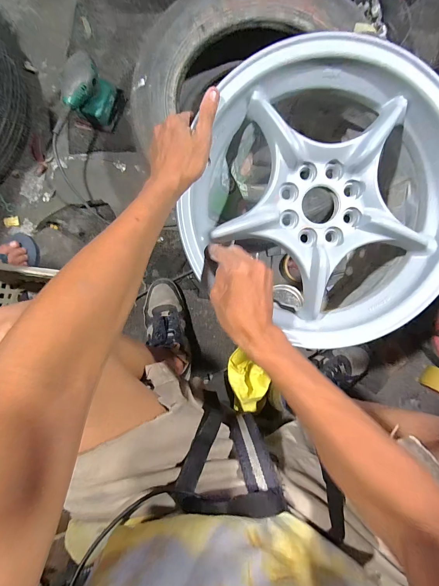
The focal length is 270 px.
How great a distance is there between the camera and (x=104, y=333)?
219 mm

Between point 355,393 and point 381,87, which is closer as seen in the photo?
point 381,87

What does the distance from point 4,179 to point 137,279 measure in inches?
28.54

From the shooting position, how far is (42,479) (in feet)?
0.48

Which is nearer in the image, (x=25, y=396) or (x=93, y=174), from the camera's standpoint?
(x=25, y=396)

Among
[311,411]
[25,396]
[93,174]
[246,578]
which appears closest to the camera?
[25,396]

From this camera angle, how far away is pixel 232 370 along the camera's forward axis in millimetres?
666

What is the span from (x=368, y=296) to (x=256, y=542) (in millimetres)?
360

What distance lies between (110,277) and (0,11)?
1.03 m

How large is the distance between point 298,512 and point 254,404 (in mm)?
360

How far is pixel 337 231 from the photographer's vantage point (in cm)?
41.0

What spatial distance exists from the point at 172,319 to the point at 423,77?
58.2 centimetres

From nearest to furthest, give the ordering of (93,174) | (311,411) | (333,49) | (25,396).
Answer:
(25,396) < (311,411) < (333,49) < (93,174)

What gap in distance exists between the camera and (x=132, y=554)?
0.20m

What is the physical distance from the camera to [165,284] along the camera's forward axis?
0.67 m

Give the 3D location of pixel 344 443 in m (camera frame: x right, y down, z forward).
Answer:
(0.123, 0.148, 0.270)

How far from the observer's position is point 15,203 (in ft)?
2.41

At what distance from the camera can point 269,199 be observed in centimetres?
39.1

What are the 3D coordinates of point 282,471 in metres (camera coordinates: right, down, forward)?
(0.080, 0.226, 0.347)

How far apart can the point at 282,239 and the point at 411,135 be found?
0.24 meters

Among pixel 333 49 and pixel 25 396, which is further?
pixel 333 49

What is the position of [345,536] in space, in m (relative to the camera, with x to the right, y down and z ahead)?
(0.149, 0.288, 0.323)

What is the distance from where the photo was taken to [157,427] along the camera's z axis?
349 millimetres
